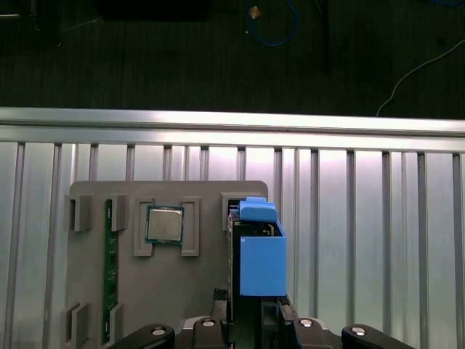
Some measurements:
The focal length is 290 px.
will need to grip the processor chip near 163,218, how wide is it
Use millimeters. No need to be exact. Tell me briefly.
Something like 35 millimeters.
